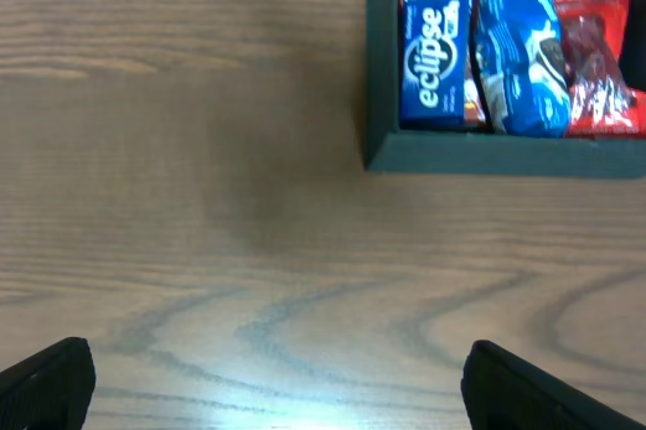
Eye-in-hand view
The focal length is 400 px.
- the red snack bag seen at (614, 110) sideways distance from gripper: Right: 21.9cm.
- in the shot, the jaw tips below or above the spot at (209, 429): Above.
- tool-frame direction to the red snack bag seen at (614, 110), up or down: Up.
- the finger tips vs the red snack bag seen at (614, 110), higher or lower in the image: Lower.
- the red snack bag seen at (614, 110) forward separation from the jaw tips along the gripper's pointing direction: 19.1cm.
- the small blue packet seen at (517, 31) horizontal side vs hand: Right.
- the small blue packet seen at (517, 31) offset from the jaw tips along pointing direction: 21.5cm.
